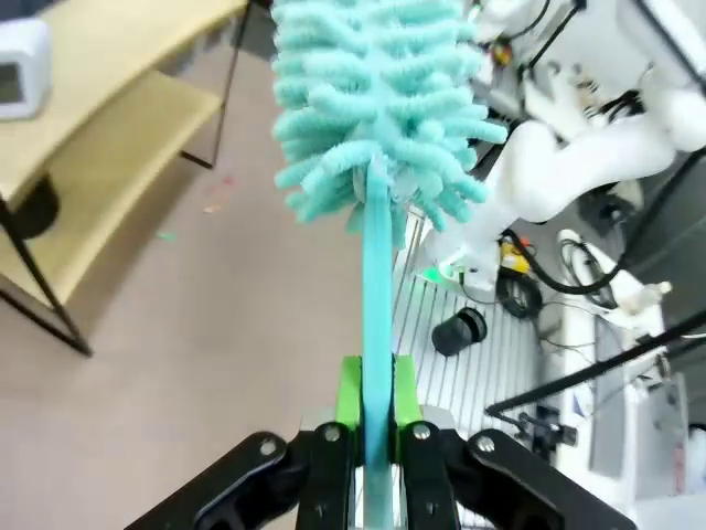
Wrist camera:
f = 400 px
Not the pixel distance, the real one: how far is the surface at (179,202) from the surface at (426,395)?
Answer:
61.0 centimetres
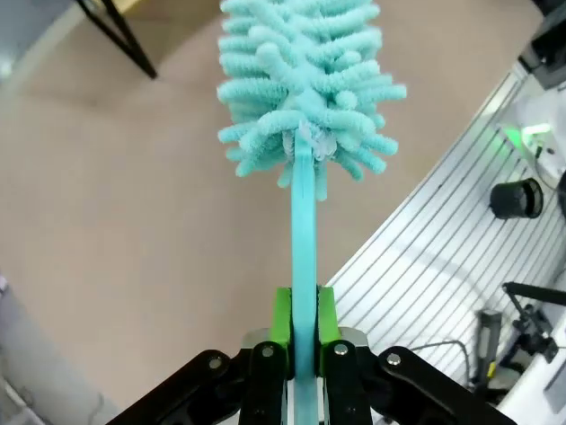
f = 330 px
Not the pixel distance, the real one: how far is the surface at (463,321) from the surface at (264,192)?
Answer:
51.0 centimetres
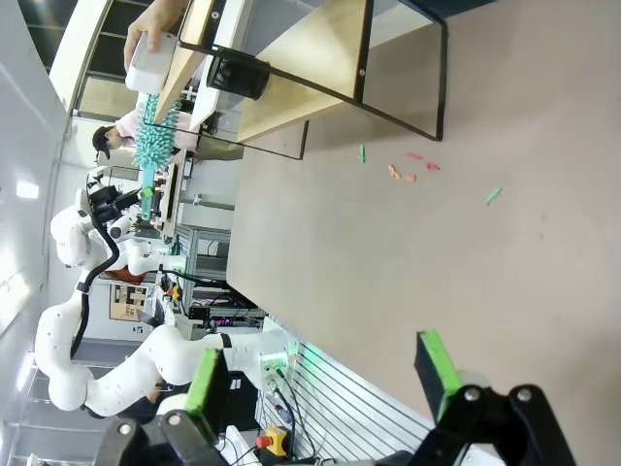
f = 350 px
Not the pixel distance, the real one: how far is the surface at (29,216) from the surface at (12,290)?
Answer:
90.9 centimetres
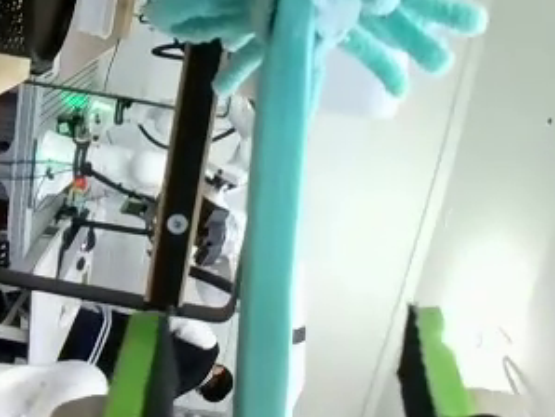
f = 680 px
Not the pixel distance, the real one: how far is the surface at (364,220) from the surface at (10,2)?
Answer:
347.2 centimetres
